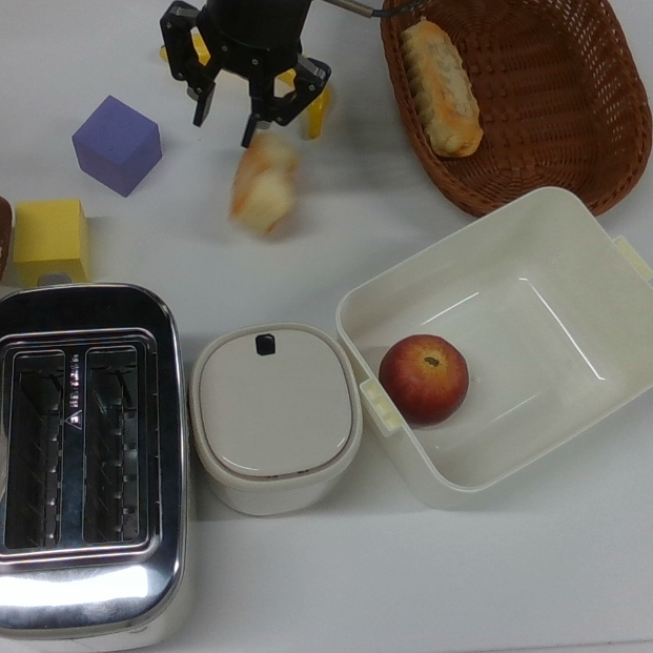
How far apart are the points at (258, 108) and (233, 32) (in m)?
0.093
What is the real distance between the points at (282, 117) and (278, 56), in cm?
5.9
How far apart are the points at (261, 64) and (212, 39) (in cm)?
4.4
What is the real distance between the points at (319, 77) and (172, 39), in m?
0.120
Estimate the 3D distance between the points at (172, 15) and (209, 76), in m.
0.055
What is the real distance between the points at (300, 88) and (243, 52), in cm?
5.2
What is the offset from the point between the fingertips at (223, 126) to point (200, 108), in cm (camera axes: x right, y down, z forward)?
-1.8, -1.2, -2.2
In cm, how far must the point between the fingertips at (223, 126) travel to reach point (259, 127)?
3.9
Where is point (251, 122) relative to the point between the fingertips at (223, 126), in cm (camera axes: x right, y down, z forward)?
2.5, 0.1, -3.1
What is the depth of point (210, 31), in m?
0.720
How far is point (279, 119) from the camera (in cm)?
76.0
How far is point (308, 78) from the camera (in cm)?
72.6
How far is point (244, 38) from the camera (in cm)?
68.1
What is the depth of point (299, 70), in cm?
72.9
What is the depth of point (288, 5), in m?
0.660
